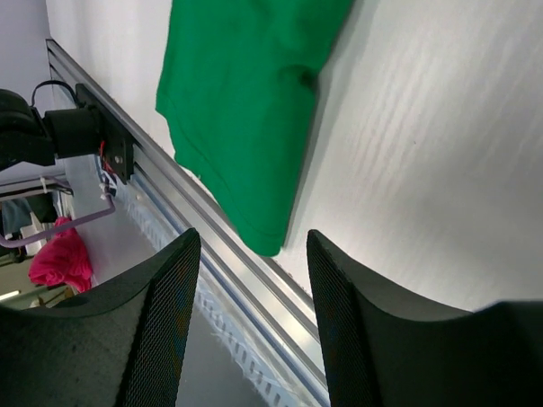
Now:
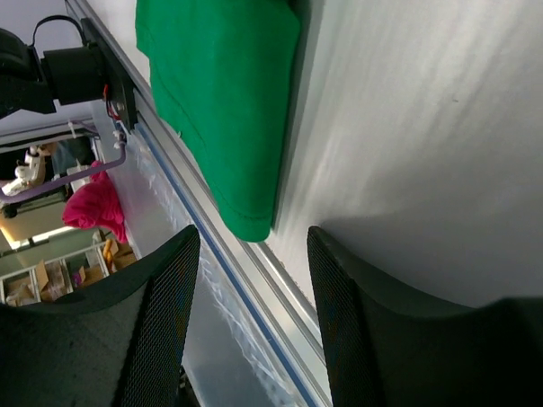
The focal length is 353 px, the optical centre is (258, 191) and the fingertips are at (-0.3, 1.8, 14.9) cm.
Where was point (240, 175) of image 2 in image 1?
[266, 201]
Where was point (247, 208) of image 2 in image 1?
[268, 227]
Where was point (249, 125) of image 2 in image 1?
[279, 164]
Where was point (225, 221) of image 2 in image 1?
[244, 240]
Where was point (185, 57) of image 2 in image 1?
[214, 119]
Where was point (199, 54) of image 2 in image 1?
[231, 116]
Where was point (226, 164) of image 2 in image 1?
[256, 194]
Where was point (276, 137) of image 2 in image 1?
[294, 174]
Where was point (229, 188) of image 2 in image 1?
[253, 211]
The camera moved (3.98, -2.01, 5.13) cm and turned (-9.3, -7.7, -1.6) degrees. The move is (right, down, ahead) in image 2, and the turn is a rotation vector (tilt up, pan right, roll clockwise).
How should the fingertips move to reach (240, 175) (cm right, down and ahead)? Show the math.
Match in image 1: (266, 201)
Lens distortion: small
Without the rotation = (266, 201) rotated by (9.3, 7.7, 1.6) degrees = (315, 144)
Shift in x = 315 - 240 = 75 px
Pixels from centre = 315 - 258 = 57 px
Depth = (focal length * move right - pixels from centre * move ahead) / shift = (353 * 3.98 - 57 * 5.13) / 75 = (1404.94 - 292.41) / 75 = 1112.53 / 75 = 14.8 cm
Right of the camera = (x - centre x) * depth / focal length = (240 - 258) * 14.8 / 353 = -0.8 cm
Down from the camera = (y - centre y) * depth / focal length = (175 - 191) * 14.8 / 353 = -0.7 cm
From the fingertips = (right, down, depth) - fingertips = (-0.8, -0.7, 14.8) - (-0.3, 1.8, 14.9) = (-0.5, -2.5, -0.1) cm
Would the fingertips close on that exact spot? no
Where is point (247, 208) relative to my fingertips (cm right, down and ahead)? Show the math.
Match in image 1: (268, 227)
Lens distortion: small
Without the rotation = (268, 227) rotated by (9.3, 7.7, 1.6) degrees = (316, 171)
Shift in x = 316 - 247 = 69 px
Pixels from centre = 316 - 258 = 58 px
Depth = (focal length * move right - pixels from centre * move ahead) / shift = (353 * 3.98 - 58 * 5.13) / 69 = (1404.94 - 297.54) / 69 = 1107.4 / 69 = 16.0 cm
Right of the camera = (x - centre x) * depth / focal length = (247 - 258) * 16.0 / 353 = -0.5 cm
Down from the camera = (y - centre y) * depth / focal length = (208 - 191) * 16.0 / 353 = 0.8 cm
From the fingertips = (right, down, depth) - fingertips = (-0.5, 0.8, 16.0) - (-0.3, 1.8, 14.9) = (-0.2, -1.0, 1.1) cm
Would the fingertips close on that exact spot? maybe
